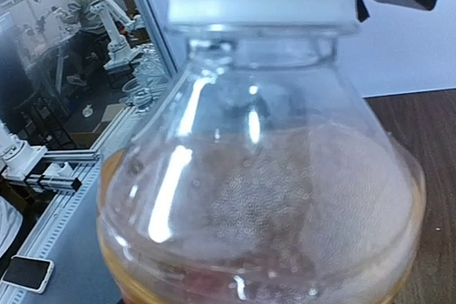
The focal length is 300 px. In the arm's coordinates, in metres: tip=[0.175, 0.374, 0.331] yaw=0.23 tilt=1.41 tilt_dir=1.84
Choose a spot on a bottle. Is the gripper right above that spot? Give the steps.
Bottle: at (263, 205)
Where the gripper would land: (253, 278)
Gap right in the image ≈ 0.014 m
Gap up in the image ≈ -0.009 m (measured in the arm's xy plane; from this camera angle, the point appears above the landing spot)
Image right, in the arm's axes = (cos(yaw), sin(yaw)) = (cos(0.23), sin(0.23)) = (0.974, 0.228)
Image up, in the arm's axes = (-sin(yaw), cos(yaw)) = (-0.228, 0.974)
Move = gap right × image right + gap up × image up = 0.014 × (0.974, 0.228) + (-0.009) × (-0.228, 0.974) = (0.016, -0.006) m
Goal = tip + move = (0.175, 0.374) + (0.016, -0.006) = (0.191, 0.368) m
Distance to move = √(0.016² + (-0.006)²) = 0.017 m
Lined up (within 0.02 m)? 0.017 < 0.02, so yes
